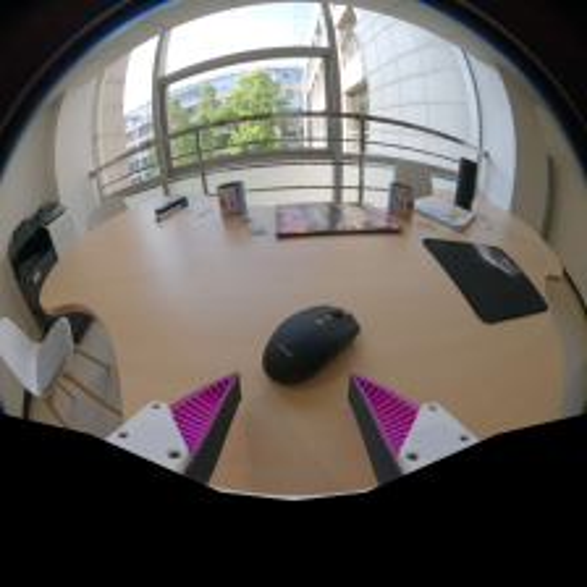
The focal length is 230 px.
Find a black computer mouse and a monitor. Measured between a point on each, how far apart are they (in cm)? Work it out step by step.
Black computer mouse: at (310, 341), depth ≈ 20.2 cm
Monitor: at (465, 184), depth ≈ 60.0 cm
Offset in the image plane ≈ 77.5 cm
Depth offset = 60.0 - 20.2 = 39.8 cm
Straight-line distance = √(offset in the image plane² + depth offset²) = √(77.5² + 39.8²) = 87.1 cm
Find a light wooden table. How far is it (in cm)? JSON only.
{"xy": [210, 276], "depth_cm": 35.3}
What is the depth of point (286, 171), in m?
1.692
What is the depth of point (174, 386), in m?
0.201
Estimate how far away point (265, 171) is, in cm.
168.7
